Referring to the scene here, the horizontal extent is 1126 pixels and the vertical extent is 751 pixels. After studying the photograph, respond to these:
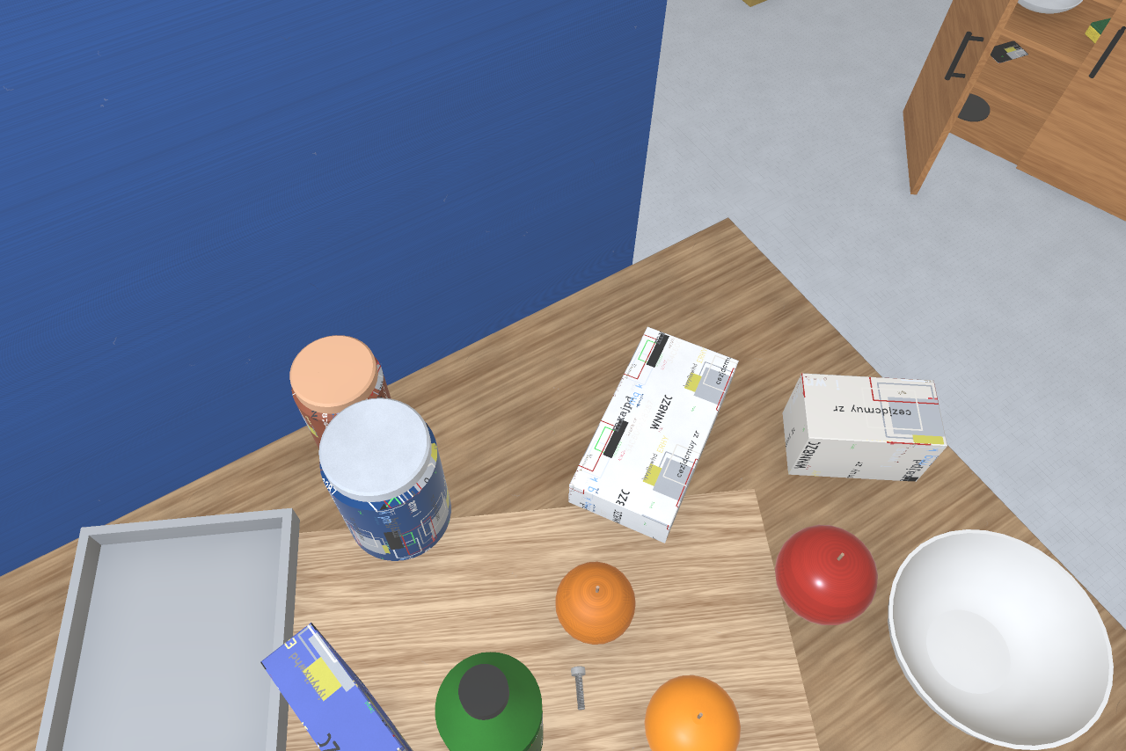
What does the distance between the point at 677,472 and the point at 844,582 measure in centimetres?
16.1

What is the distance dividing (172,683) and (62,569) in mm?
150

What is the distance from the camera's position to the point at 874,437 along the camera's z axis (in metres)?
0.71

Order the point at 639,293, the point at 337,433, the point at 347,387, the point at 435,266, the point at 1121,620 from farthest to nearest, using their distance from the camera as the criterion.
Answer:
the point at 1121,620, the point at 435,266, the point at 639,293, the point at 347,387, the point at 337,433

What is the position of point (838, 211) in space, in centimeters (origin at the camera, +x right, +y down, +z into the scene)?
(61.6, -36.6, 188.3)

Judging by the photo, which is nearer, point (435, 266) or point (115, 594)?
point (115, 594)

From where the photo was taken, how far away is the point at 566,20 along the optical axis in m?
0.82

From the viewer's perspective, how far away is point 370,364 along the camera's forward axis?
0.69 m

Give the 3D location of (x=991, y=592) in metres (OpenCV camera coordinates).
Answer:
(0.358, 0.181, 0.705)

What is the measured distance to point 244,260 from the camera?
0.82m

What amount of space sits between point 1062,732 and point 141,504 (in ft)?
3.19

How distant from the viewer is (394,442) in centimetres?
63.3

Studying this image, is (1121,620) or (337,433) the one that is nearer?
(337,433)

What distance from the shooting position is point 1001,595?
70.2cm

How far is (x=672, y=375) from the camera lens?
782 mm

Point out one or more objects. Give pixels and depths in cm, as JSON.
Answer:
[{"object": "bolt", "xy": [579, 685], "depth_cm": 66.5}, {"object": "bowl", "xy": [999, 640], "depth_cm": 69.3}]

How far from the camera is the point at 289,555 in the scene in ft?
2.30

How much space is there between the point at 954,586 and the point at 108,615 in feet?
2.31
